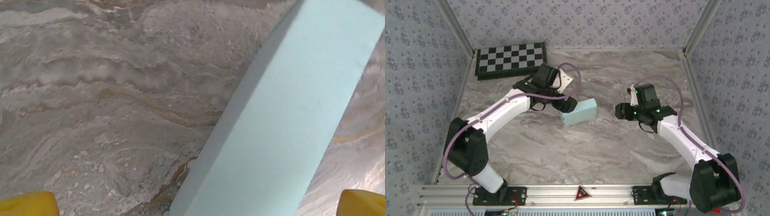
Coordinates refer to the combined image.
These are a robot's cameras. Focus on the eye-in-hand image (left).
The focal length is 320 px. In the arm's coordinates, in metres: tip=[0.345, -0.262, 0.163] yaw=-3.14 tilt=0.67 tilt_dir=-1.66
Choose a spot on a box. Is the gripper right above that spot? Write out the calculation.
Box: at (269, 155)
Spot straight below the gripper: (190, 195)
Gap right in the image ~ 0.034 m
Gap up in the image ~ 0.017 m
Image right, in the arm's axes = (cos(yaw), sin(yaw)) = (cos(-3.14), sin(-3.14)) = (-1.000, -0.002)
Image up, in the arm's axes = (-sin(yaw), cos(yaw)) = (0.002, -1.000)
Move = gap right * image right + gap up * image up = 0.034 * (-1.000, -0.002) + 0.017 * (0.002, -1.000) = (-0.034, -0.017) m
New position = tip + move = (0.345, -0.262) + (-0.034, -0.017) = (0.311, -0.279) m
Distance to move = sqrt((-0.034)**2 + (-0.017)**2) = 0.038 m
Lined up (within 0.02 m)? 0.038 >= 0.02, so no
